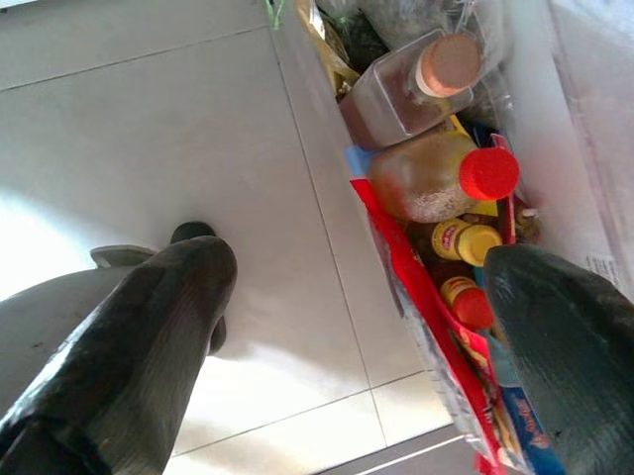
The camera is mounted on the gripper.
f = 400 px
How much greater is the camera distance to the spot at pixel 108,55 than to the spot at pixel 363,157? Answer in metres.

0.229 m

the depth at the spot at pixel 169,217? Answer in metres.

0.629 m

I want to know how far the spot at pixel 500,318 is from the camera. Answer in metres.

0.095 m

